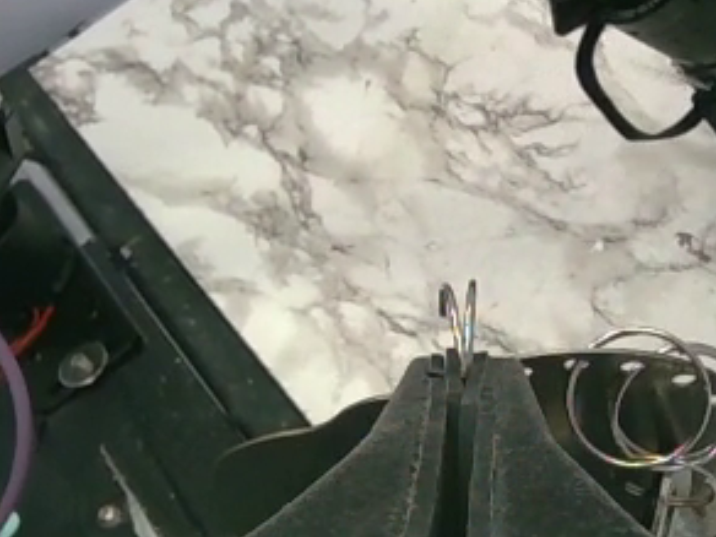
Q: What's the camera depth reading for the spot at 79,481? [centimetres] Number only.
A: 54.4
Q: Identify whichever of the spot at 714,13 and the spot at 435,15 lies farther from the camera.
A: spot at 435,15
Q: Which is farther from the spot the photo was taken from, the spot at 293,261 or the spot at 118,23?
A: spot at 118,23
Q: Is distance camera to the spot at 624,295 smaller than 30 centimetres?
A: no
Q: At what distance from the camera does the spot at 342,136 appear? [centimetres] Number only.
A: 63.3
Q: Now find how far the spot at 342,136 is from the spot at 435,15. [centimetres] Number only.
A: 11.7
